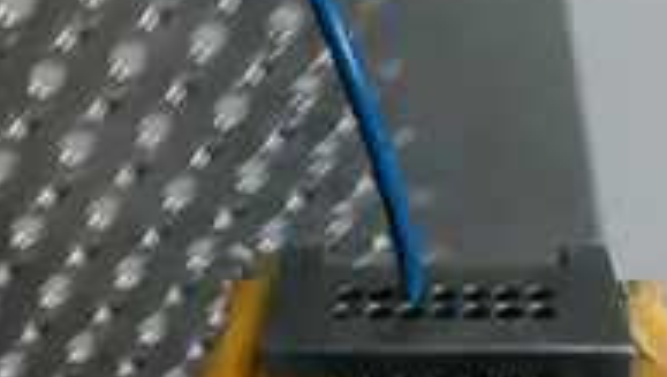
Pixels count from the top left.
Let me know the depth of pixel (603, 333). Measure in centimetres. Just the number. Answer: 11.3
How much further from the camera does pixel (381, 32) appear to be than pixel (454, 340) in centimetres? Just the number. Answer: 15.1
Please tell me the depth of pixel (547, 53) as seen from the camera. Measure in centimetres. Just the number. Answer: 27.2
